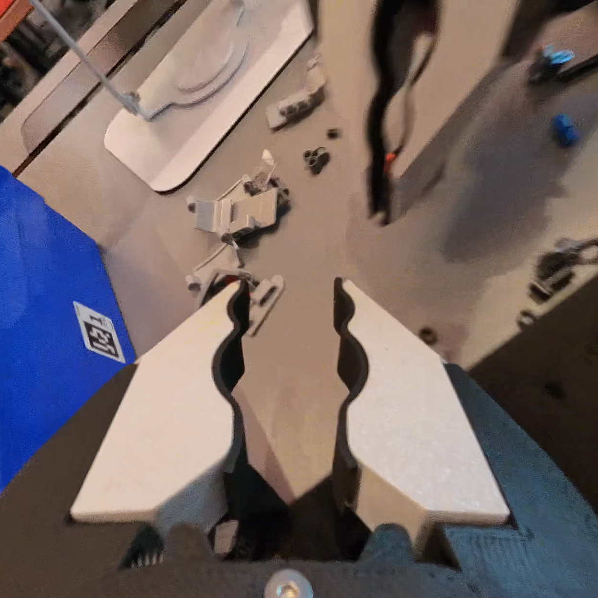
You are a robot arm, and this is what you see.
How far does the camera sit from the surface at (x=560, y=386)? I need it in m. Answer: Close to 0.134 m.
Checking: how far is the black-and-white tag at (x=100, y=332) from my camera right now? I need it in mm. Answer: Its depth is about 238 mm.
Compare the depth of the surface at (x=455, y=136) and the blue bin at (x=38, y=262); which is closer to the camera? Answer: The surface at (x=455, y=136), it seems.
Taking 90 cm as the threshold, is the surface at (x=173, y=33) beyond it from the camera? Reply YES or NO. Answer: NO
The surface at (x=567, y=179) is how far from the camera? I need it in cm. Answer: Its depth is about 18.4 cm.
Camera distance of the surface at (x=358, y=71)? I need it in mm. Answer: Roughly 137 mm.
